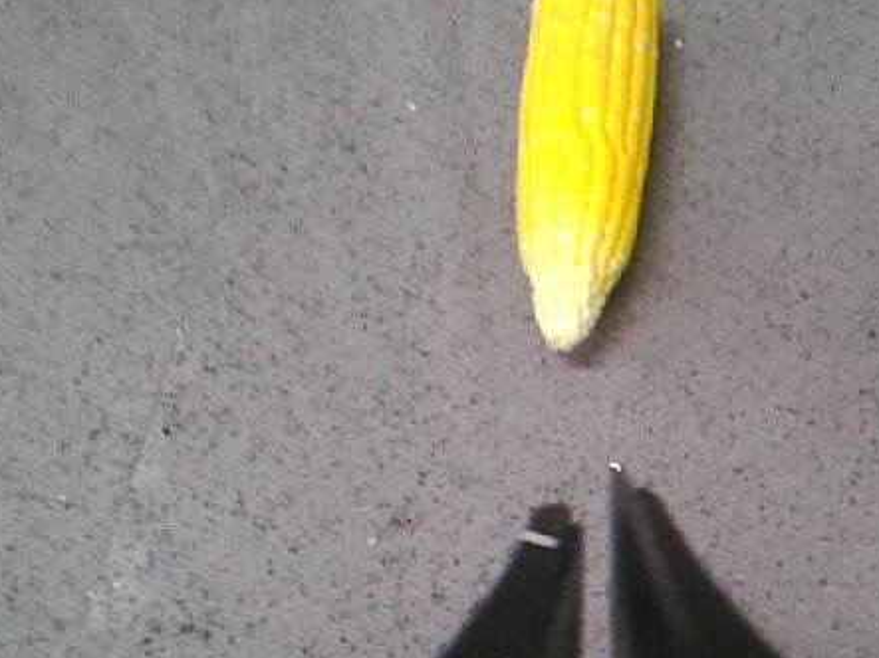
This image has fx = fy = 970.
- Lateral offset, tool tip to the corn?
- Left: 0.4 centimeters.
- To aim the TCP right at the corn, is that up or down in the image?
A: down B: up
- B
- Does the TCP fall short of the corn after 20 centimeters along its heading?
A: No B: Yes
- B
